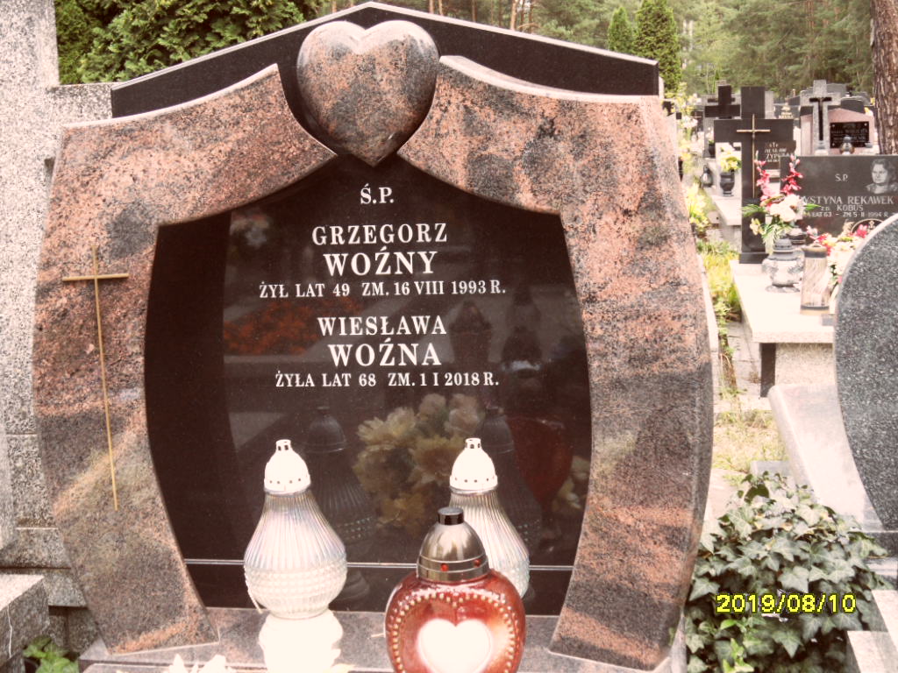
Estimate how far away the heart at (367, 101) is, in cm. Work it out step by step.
Endpoints: (374, 25), (374, 165)
Physical size ≈ 22.1 cm
Size in the image = 165 − 25 = 140 px
Focal length ≈ 1300 px
Depth = focal length × physical size ÷ size in the image = 1300 × 22.1 ÷ 140 = 205.2 cm
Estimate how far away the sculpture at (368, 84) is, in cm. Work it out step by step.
Endpoints: (373, 25), (373, 166)
Physical size ≈ 22.2 cm
Size in the image = 166 − 25 = 141 px
Depth = focal length × physical size ÷ size in the image = 1300 × 22.2 ÷ 141 = 204.7 cm
